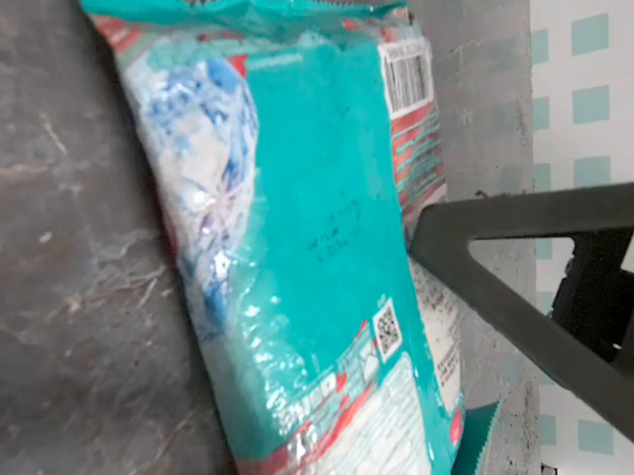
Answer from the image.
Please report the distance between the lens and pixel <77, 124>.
about 85 millimetres
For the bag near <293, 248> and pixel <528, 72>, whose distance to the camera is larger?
pixel <528, 72>
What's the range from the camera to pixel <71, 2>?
about 85 millimetres
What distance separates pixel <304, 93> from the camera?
about 116 millimetres
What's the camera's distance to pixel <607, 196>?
about 147 millimetres
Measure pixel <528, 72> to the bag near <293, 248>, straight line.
about 414 millimetres
